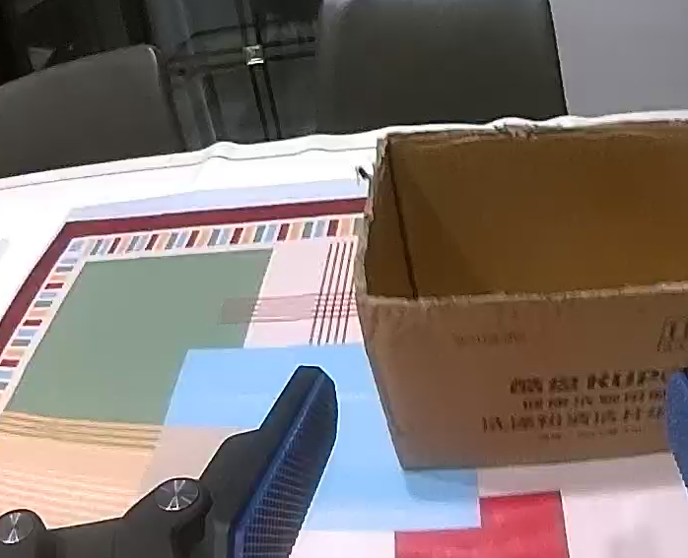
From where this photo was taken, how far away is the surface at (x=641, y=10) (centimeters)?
117.4 centimeters.
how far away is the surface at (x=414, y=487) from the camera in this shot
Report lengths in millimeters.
345 millimeters.
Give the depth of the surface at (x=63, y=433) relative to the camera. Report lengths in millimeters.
429 millimeters.
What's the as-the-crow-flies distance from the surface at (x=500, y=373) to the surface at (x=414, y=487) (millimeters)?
111 millimeters.
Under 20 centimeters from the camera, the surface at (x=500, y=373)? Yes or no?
No.
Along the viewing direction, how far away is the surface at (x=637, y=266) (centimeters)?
39.3 centimeters.
